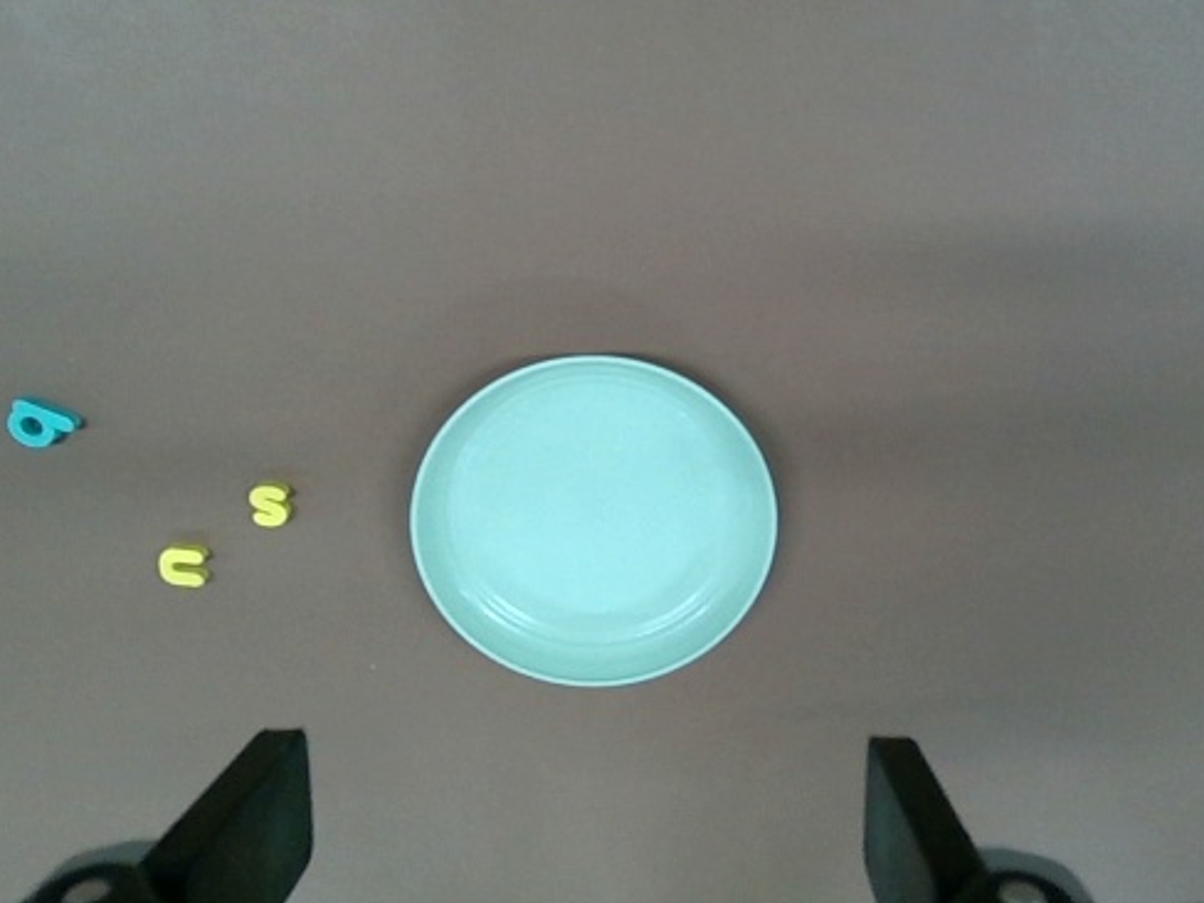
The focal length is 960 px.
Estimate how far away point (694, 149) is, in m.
0.480
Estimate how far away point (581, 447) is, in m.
0.526
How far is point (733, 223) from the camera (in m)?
0.492
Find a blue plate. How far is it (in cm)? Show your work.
Position in the image: (595, 519)
Opposite edges: (413, 520), (775, 520)
Size in pixels = 775 - 413 = 362 px
Real size: about 19.8 cm
Depth = focal length * real size / size in pixels = 960 * 19.8 / 362 = 52.5 cm
